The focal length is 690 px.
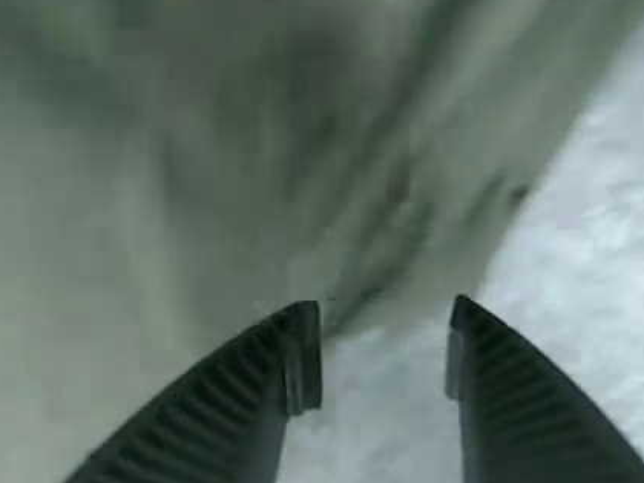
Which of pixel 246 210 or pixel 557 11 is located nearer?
pixel 557 11

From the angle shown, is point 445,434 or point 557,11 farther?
point 445,434

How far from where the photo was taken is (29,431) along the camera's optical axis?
199mm

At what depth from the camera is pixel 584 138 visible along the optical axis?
155 mm

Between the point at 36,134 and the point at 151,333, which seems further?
the point at 151,333

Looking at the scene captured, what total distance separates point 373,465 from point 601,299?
7.8cm

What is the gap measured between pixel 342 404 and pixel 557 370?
0.089 metres

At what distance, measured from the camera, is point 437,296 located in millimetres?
174

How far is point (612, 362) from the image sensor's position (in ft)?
0.584

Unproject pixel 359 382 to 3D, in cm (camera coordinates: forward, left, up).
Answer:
(18.6, -1.0, -3.7)

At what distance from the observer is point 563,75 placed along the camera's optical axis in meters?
0.149

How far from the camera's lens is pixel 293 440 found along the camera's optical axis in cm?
19.5

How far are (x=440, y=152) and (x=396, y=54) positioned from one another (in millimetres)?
25

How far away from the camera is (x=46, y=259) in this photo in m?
0.176

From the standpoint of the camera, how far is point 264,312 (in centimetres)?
17.9

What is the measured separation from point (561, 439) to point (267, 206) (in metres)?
0.093

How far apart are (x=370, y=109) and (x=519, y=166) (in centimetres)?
3.7

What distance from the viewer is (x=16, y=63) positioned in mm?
157

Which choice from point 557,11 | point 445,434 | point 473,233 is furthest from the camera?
point 445,434

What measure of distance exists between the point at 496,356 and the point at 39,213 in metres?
0.115

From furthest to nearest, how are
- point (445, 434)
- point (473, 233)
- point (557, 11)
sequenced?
point (445, 434) → point (473, 233) → point (557, 11)

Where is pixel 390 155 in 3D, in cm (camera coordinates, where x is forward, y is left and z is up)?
(15.9, -1.6, 2.0)

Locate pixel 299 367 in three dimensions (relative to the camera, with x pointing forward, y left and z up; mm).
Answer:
(125, 4, -22)
